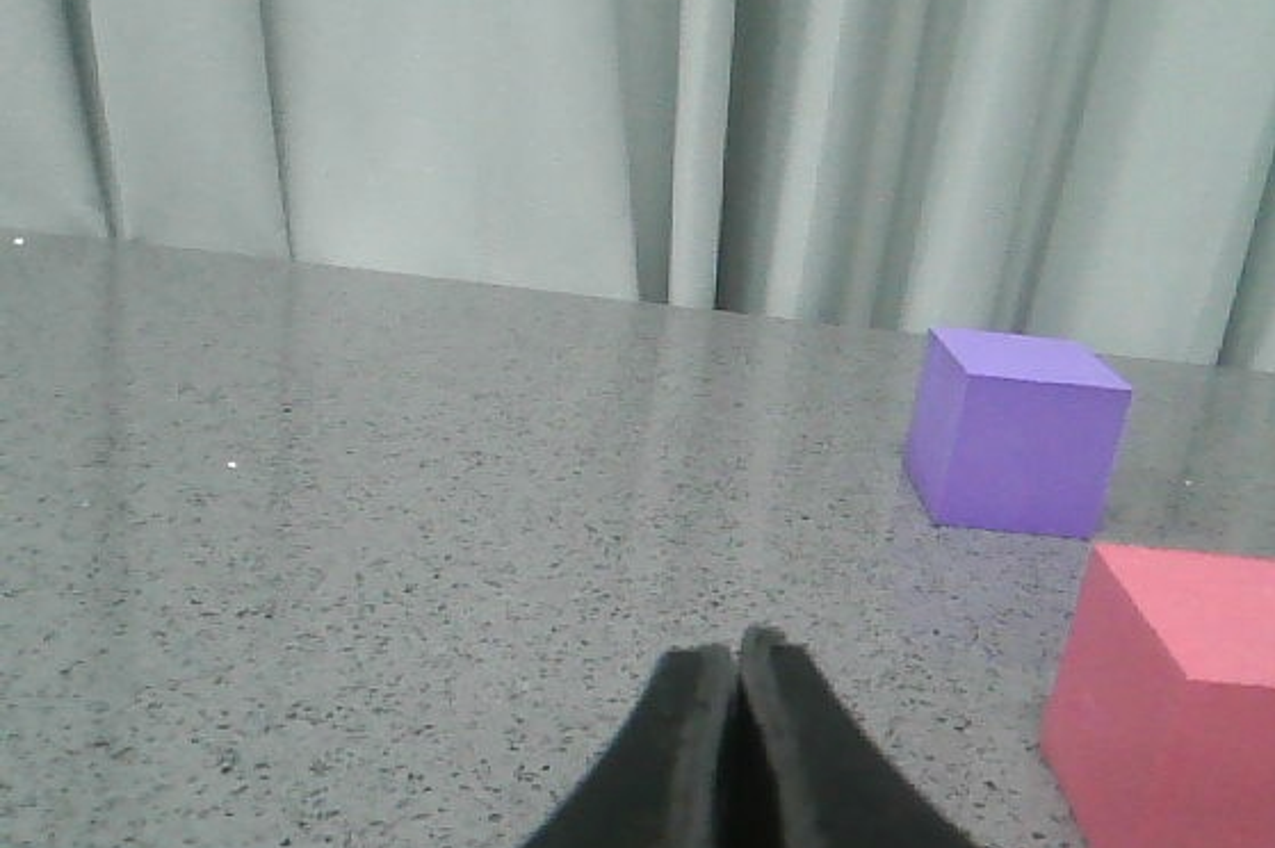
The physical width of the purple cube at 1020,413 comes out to 8 cm.
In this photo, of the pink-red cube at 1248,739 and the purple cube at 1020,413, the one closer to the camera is the pink-red cube.
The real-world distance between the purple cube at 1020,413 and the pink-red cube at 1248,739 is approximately 19 cm.
